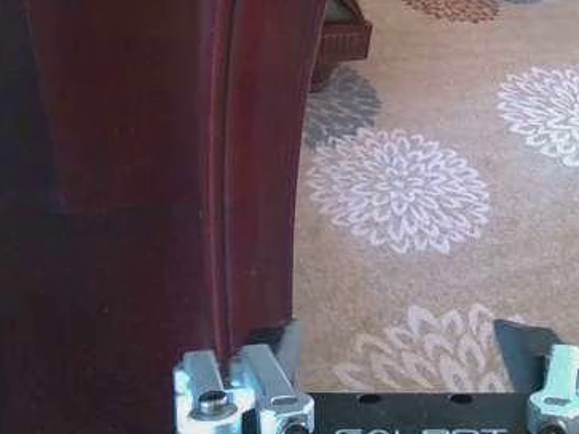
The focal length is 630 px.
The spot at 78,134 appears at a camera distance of 31.2 inches.
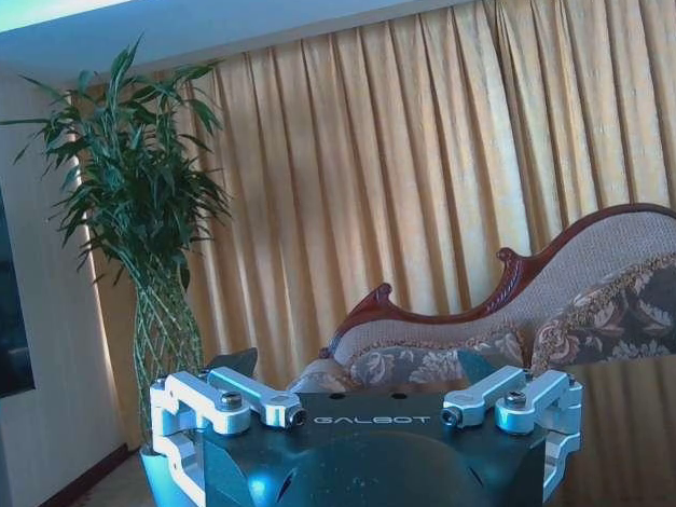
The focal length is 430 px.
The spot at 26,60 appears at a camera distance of 84.1 inches.
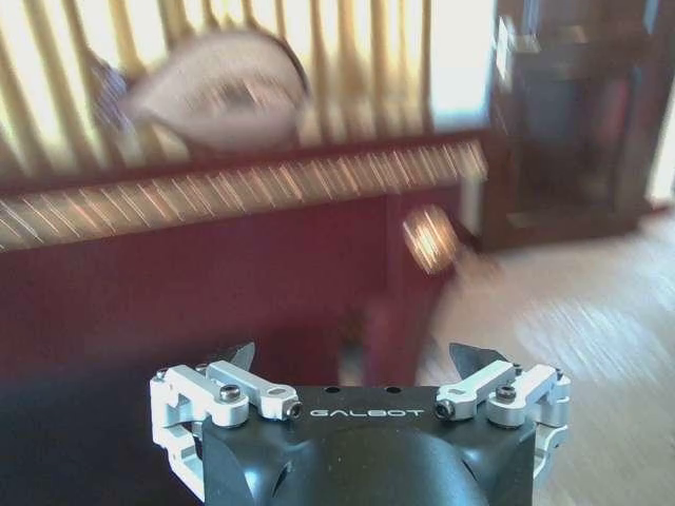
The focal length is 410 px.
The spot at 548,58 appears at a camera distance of 61.9 inches.
